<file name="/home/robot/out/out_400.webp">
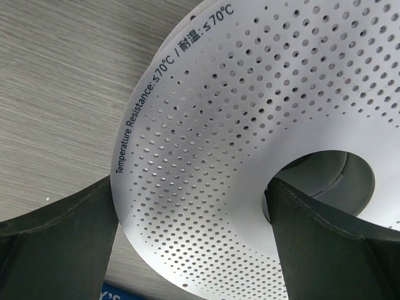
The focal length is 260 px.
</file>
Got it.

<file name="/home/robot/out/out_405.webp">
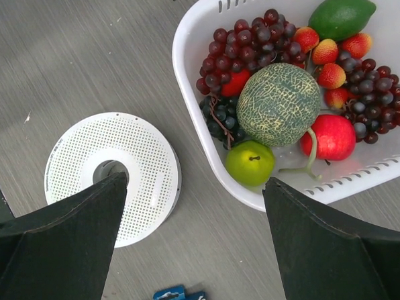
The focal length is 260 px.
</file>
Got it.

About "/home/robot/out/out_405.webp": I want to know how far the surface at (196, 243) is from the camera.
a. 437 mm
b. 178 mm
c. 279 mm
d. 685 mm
a. 437 mm

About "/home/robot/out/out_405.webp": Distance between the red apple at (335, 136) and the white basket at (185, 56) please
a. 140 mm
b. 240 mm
b. 240 mm

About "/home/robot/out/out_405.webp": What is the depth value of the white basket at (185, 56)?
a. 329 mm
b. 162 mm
a. 329 mm

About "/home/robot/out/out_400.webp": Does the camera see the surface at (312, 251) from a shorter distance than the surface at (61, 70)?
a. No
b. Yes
b. Yes

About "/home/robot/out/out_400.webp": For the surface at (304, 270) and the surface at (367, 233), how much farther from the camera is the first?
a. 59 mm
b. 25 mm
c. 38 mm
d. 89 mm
b. 25 mm

